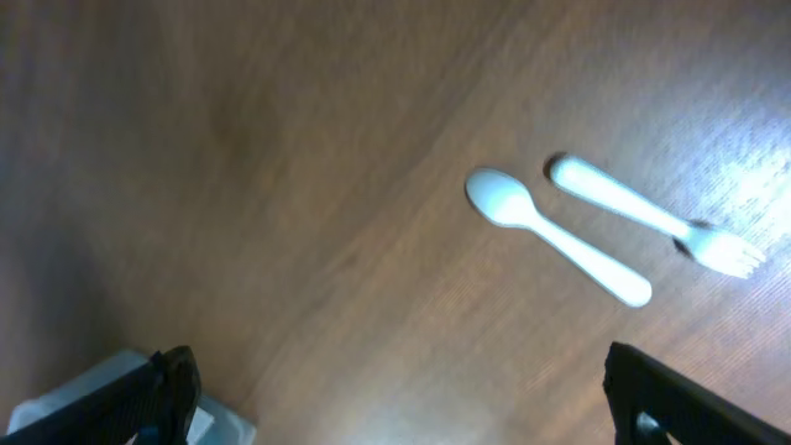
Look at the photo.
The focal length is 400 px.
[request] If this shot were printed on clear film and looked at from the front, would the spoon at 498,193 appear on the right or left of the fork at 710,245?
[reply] Left.
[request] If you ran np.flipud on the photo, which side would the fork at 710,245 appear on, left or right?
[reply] Right.
